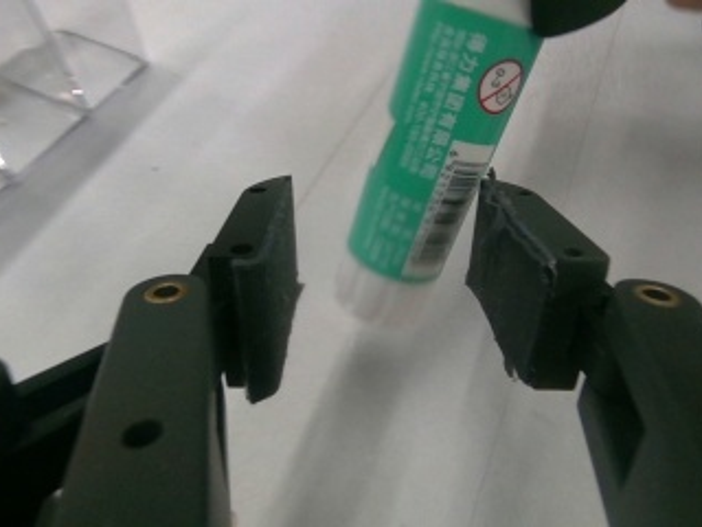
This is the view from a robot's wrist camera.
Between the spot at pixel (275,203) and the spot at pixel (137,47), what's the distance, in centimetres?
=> About 17.9 centimetres.
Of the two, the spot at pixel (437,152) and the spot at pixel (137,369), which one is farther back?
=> The more distant is the spot at pixel (437,152).
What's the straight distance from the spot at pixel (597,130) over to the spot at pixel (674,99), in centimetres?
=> Straight line: 5.0 centimetres.
